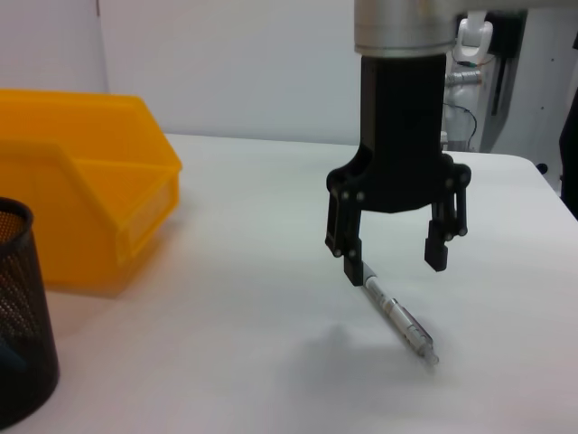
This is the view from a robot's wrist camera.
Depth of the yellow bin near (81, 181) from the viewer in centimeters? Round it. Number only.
37
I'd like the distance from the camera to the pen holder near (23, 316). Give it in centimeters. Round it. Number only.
29
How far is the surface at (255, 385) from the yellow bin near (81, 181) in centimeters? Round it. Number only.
18
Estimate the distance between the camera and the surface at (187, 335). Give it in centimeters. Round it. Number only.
37
